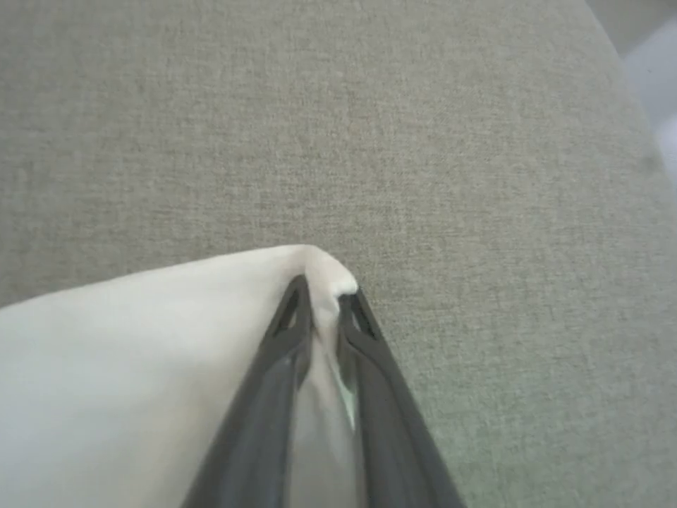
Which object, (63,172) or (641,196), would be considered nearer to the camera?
(63,172)

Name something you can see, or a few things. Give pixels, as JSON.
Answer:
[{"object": "shirt", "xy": [70, 367]}]

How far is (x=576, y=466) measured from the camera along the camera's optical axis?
0.348ft

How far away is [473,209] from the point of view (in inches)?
4.74

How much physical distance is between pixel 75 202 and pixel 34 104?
0.034m

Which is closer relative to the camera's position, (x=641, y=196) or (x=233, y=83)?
(x=233, y=83)

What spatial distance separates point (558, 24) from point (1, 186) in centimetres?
22.9

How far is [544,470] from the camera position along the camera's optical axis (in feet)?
0.340

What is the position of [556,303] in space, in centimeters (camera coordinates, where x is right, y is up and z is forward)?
(7.1, -1.6, 11.9)

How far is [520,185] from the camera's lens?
0.424 ft

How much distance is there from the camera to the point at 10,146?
85 mm

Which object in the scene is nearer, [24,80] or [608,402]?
[24,80]

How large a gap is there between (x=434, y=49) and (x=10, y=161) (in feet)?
0.481

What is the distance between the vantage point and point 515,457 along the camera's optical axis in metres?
0.102

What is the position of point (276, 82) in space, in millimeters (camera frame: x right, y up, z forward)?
(-20, 56, 112)

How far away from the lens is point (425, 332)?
0.337 feet

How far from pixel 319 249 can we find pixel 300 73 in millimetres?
62

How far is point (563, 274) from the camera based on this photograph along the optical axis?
12.3 cm
